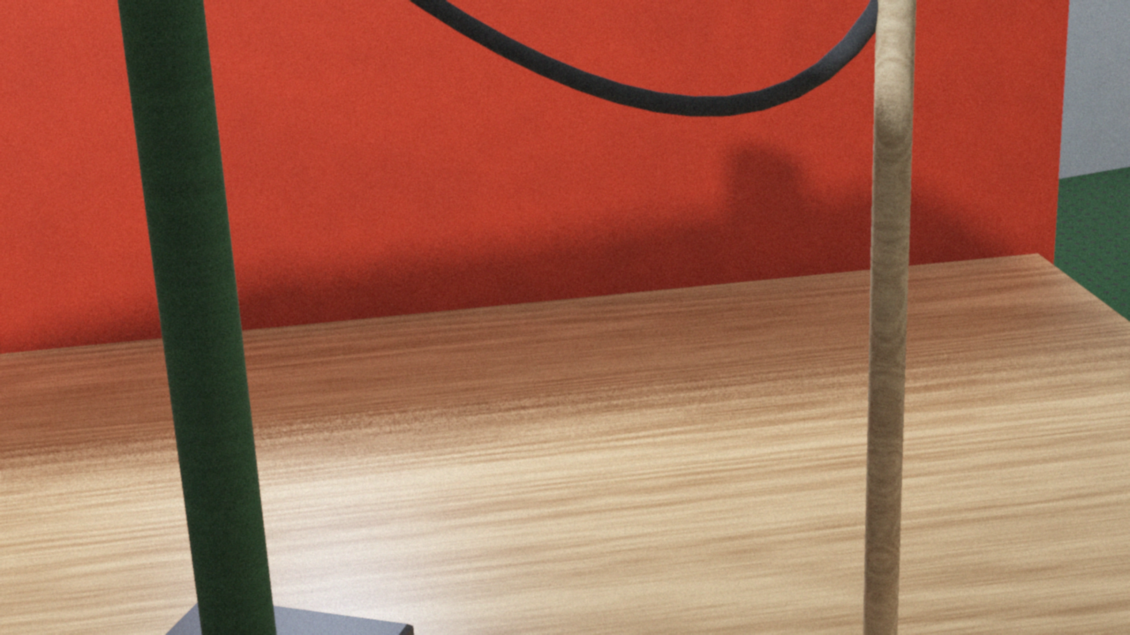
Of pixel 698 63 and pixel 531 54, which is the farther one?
pixel 698 63

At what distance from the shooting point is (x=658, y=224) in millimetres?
1162

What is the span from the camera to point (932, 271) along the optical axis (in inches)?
46.89

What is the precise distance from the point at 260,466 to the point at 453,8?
1.386 ft

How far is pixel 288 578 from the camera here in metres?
0.827

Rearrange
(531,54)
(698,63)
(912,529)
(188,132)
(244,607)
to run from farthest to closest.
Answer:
(698,63) → (912,529) → (244,607) → (188,132) → (531,54)

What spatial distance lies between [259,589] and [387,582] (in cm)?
12.9

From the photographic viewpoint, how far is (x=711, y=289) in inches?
46.26

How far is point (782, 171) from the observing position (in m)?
1.164

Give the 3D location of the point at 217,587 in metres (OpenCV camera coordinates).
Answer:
(-0.137, 0.107, 0.690)

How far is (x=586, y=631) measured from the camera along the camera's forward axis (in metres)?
0.771

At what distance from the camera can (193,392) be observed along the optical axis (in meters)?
0.660

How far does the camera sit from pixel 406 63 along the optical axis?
3.599 ft

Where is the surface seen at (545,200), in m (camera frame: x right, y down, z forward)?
(-0.013, -0.077, 1.143)

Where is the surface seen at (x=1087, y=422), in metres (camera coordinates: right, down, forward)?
(0.285, 0.057, 0.954)

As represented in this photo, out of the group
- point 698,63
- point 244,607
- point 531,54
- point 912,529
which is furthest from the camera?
point 698,63

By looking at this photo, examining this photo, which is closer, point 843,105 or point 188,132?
point 188,132

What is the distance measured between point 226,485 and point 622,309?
0.507 m

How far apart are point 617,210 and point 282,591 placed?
42.6cm

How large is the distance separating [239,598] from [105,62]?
0.484 meters

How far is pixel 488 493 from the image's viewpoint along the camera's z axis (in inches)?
35.53

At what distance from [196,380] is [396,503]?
0.255m
